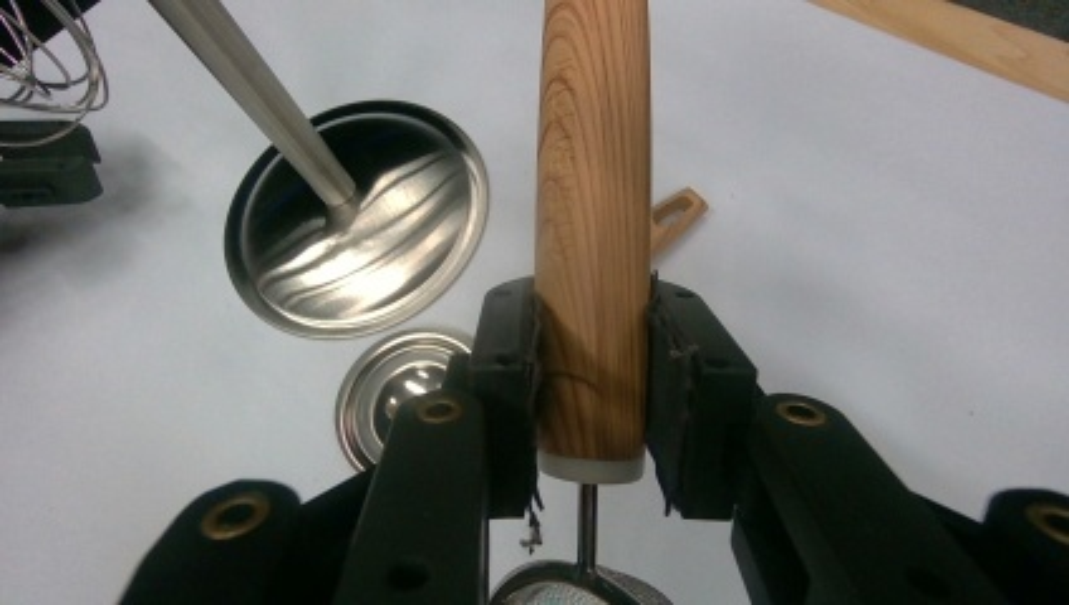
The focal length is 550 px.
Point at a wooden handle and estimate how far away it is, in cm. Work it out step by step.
Location: (591, 248)
Opposite edges: (538, 242), (649, 242)
Size in the image = 649 − 538 = 111 px
True size ≈ 2.0 cm
Depth = focal length × true size / size in the image = 550 × 2.0 / 111 = 9.9 cm
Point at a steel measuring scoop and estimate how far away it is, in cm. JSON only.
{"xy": [359, 218], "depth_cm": 29.2}
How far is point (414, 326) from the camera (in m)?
0.271
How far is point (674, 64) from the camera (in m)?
0.312
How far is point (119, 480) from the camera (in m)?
0.260
